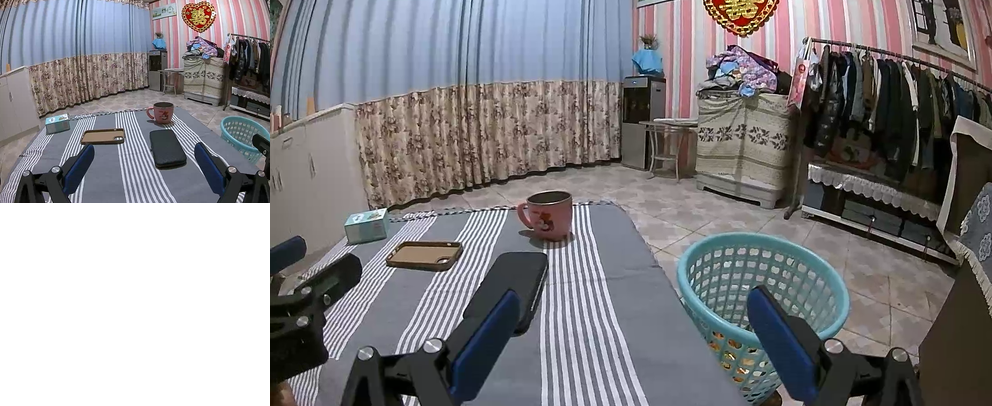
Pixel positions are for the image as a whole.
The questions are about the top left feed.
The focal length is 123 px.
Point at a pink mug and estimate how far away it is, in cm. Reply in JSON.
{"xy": [162, 113], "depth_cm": 44.1}
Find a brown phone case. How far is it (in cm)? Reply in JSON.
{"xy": [103, 136], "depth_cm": 38.9}
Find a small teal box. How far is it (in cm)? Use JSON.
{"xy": [57, 123], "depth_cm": 39.4}
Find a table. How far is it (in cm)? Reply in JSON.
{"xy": [135, 197], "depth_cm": 18.7}
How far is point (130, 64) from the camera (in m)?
2.777
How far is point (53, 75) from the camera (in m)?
1.685
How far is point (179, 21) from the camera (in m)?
2.256
